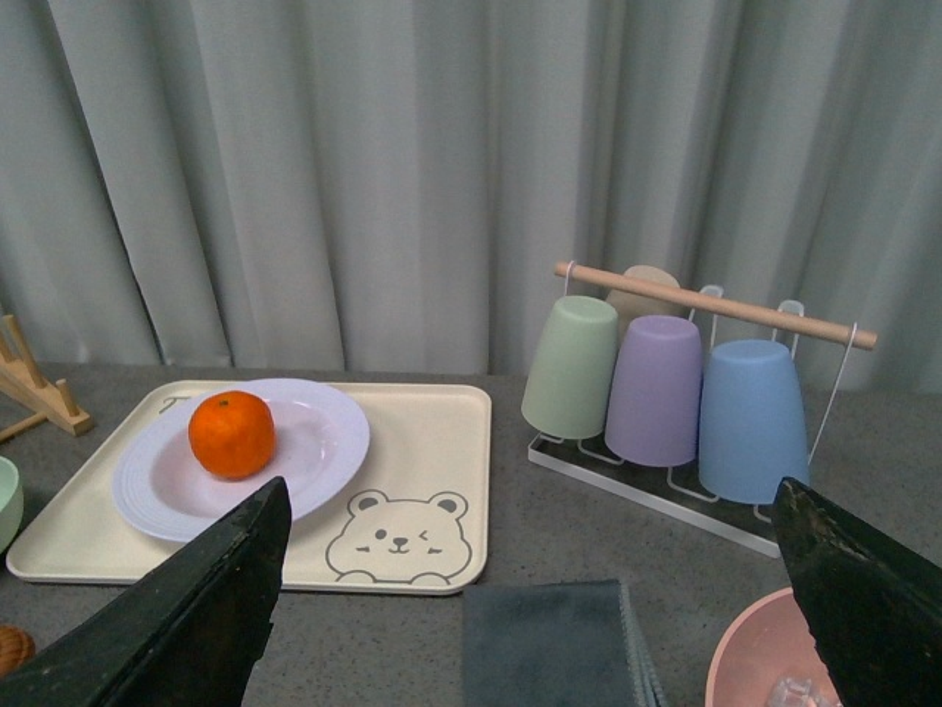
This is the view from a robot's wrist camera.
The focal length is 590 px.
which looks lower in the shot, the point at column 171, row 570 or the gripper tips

the point at column 171, row 570

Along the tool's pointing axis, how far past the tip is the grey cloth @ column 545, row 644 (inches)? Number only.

6.5

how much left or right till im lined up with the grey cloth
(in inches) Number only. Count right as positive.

1.6

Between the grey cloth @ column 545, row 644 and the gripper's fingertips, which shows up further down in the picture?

the grey cloth @ column 545, row 644

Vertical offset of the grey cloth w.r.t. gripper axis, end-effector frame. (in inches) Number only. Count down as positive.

11.4

